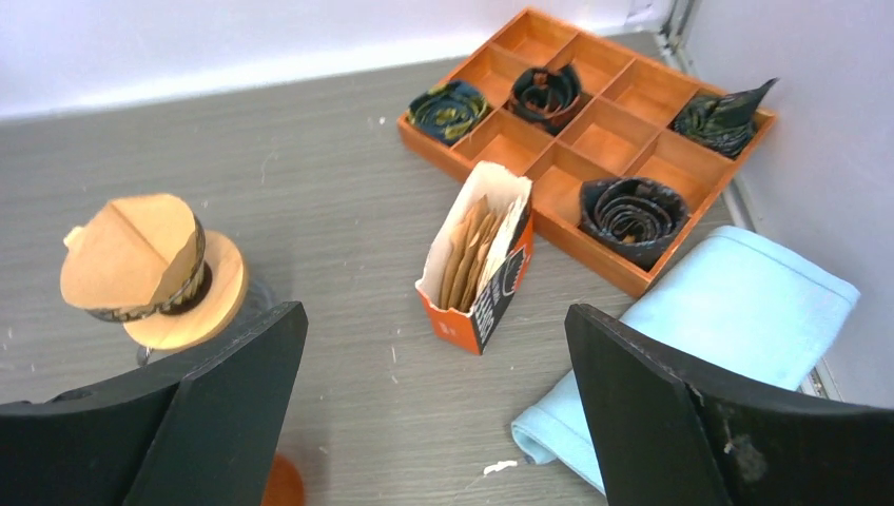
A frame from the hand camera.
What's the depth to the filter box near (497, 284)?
40 centimetres
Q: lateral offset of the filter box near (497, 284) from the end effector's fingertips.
right by 5 centimetres
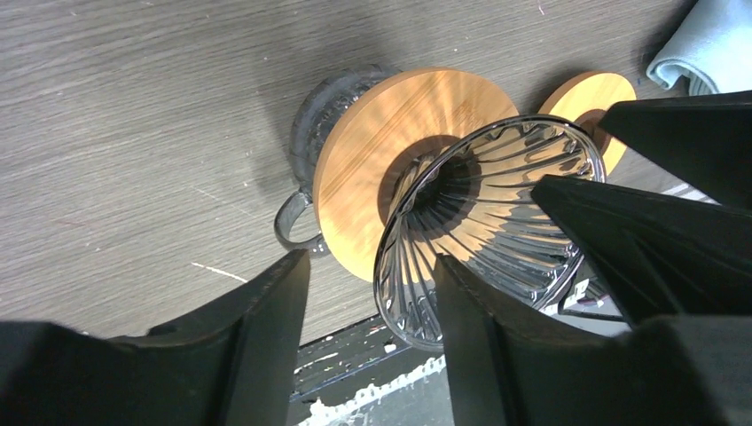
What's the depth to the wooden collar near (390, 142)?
18 centimetres
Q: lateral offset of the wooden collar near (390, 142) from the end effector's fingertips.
right by 1 centimetre
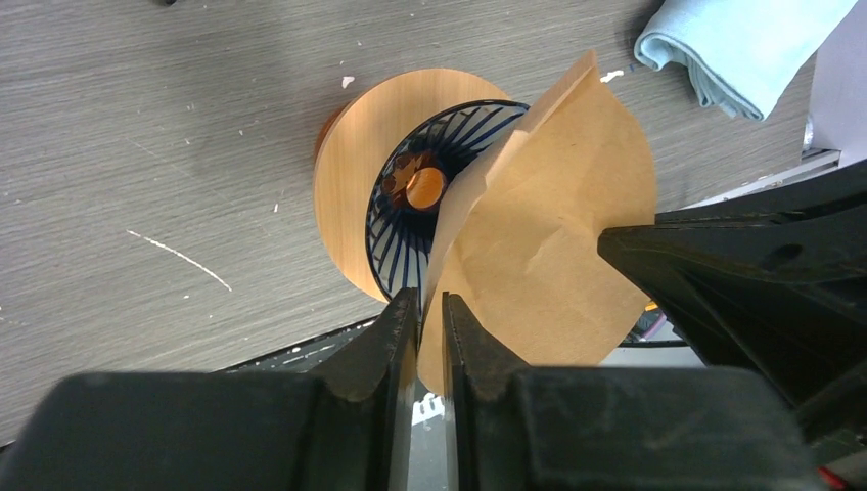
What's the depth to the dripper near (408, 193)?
24 centimetres
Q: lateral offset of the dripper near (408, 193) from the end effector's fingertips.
left by 1 centimetre
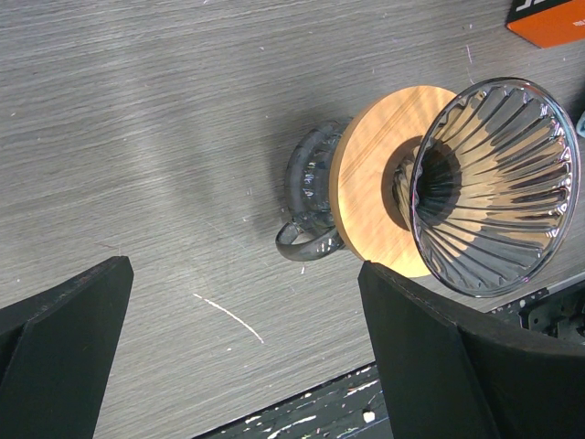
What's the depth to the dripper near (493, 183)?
24 centimetres
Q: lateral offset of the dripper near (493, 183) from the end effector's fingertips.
right by 15 centimetres
